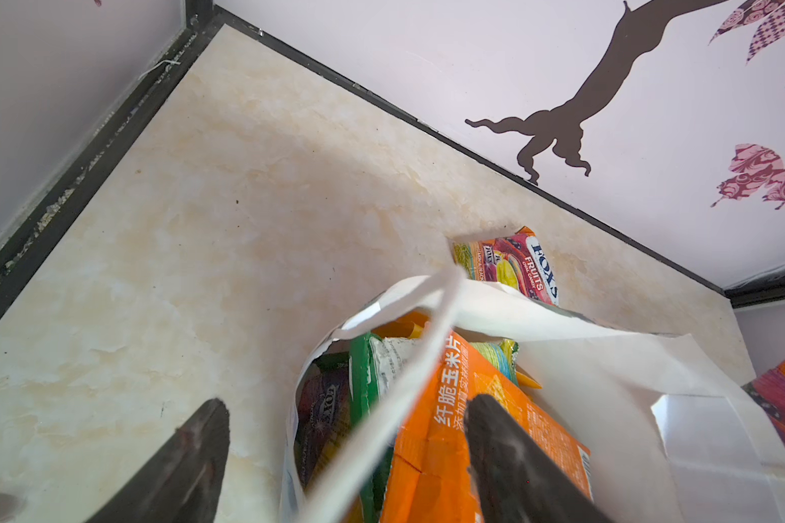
Depth to the orange snack packet at pixel (432, 440), please. Reply in plain English.
I'd estimate 16.7 cm.
Depth to the paper bag at pixel (643, 383), please. Reply in plain English.
I'd estimate 20.1 cm.
Depth to the green packet at pixel (362, 383), please. Reply in plain English.
I'd estimate 18.7 cm.
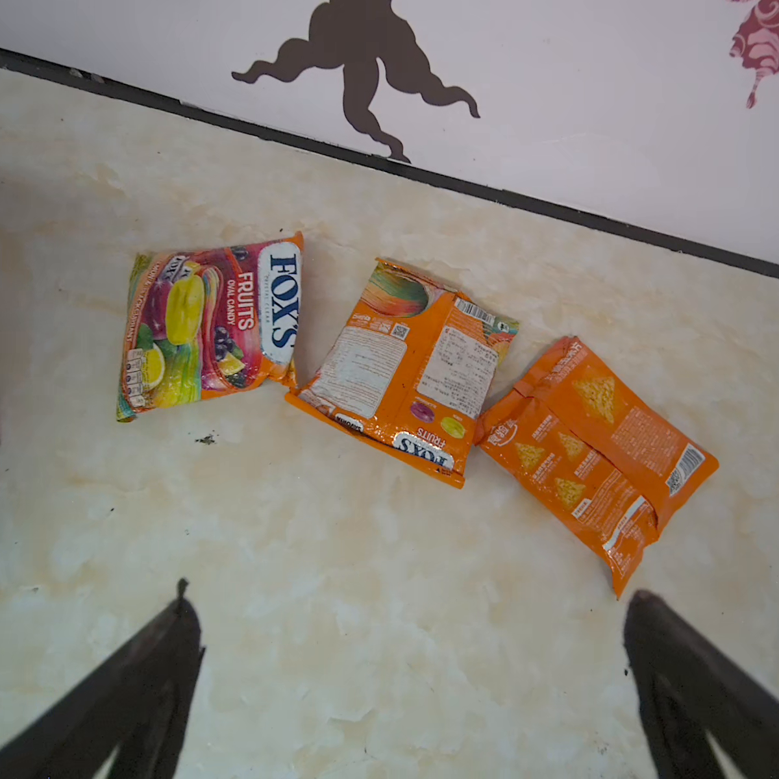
Depth to the orange chips packet at pixel (600, 452), please. Reply in plain English.
I'd estimate 31.4 cm.
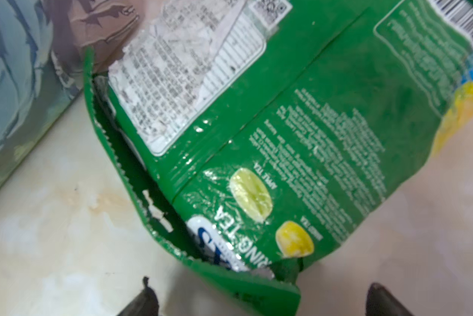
Depth to the crumpled green packet at pixel (282, 116), please. Reply in plain English.
I'd estimate 8.8 cm.
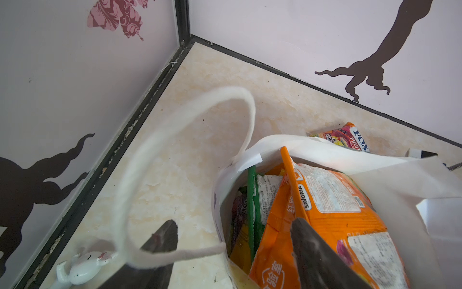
Depth to the packets at pixel (325, 212), please. Reply in plain English.
I'd estimate 14.6 cm.
